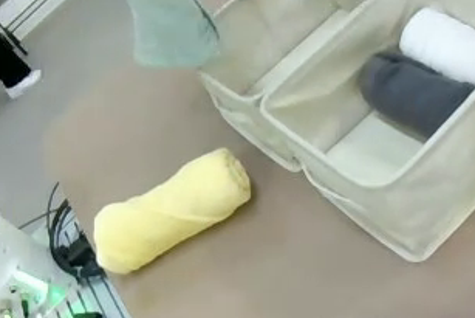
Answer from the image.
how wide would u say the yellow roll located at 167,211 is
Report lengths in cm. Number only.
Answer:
8.2
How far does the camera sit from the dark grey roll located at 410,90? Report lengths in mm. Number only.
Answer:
634
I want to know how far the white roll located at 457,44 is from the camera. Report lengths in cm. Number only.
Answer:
61.0
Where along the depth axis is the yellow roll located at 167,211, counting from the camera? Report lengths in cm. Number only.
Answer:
71.1
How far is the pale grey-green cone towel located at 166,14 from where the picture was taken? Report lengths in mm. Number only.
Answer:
654
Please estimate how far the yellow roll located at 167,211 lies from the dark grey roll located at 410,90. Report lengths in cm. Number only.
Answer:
33.7
